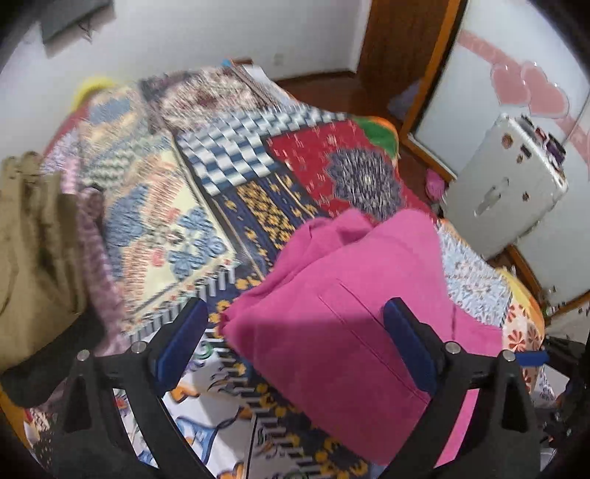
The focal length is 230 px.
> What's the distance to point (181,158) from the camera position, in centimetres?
I'd say 22.7 centimetres.
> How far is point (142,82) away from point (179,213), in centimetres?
About 54.9 centimetres apart.
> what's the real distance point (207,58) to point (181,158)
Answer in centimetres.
About 131.8 centimetres.
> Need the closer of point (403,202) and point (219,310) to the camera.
Point (219,310) is nearer the lens.
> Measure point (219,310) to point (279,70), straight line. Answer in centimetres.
Close to 181.3 centimetres.
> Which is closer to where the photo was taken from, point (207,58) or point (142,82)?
Looks like point (142,82).
